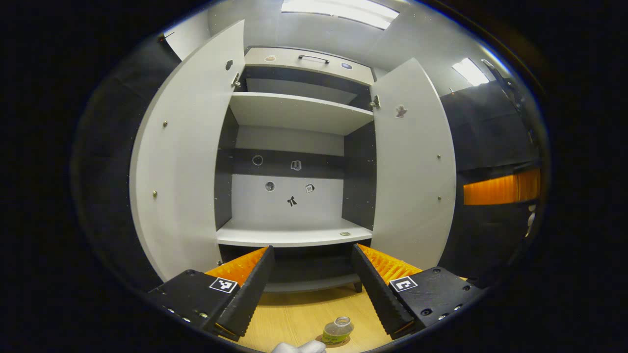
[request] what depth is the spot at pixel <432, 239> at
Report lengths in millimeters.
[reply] 237
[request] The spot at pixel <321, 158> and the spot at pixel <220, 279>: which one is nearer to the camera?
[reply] spot at pixel <220, 279>
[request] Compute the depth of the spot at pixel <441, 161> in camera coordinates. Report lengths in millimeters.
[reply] 240
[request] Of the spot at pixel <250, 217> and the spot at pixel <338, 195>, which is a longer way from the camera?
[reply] spot at pixel <338, 195>
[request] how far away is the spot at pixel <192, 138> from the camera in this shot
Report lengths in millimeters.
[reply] 199
